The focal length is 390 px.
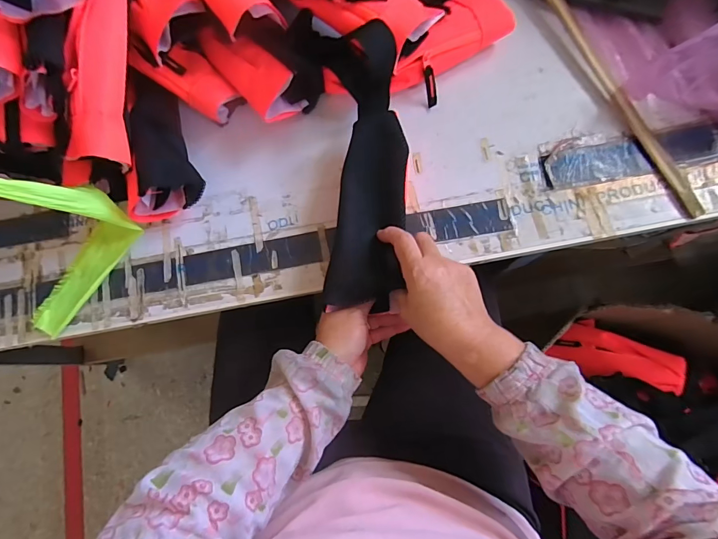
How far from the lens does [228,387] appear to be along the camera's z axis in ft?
1.65

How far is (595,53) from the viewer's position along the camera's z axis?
1.664ft

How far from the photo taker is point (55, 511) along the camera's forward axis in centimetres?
106.4

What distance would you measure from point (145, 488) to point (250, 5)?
1.548 ft

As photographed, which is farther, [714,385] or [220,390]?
[714,385]

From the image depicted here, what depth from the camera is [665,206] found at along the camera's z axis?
475mm

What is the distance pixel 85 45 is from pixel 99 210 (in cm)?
16.6

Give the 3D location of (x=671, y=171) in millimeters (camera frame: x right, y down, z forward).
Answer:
(339, -107, 476)

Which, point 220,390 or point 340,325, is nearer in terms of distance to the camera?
point 340,325

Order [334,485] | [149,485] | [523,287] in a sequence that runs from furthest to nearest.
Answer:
[523,287]
[334,485]
[149,485]

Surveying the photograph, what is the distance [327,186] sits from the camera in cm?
48.6

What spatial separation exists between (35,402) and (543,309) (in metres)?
1.57

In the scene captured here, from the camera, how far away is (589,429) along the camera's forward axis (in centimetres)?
30.7

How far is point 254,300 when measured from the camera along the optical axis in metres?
0.46

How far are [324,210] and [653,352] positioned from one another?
67.2 centimetres

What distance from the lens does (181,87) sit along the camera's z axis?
0.47 metres

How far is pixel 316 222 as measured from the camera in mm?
479

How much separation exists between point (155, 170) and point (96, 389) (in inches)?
42.39

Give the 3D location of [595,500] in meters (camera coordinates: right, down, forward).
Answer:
(0.176, 0.175, 0.312)

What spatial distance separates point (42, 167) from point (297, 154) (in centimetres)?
31.2

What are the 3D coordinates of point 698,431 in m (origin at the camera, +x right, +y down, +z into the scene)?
(0.562, 0.274, 0.714)

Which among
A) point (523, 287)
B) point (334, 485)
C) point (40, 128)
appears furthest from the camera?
point (523, 287)
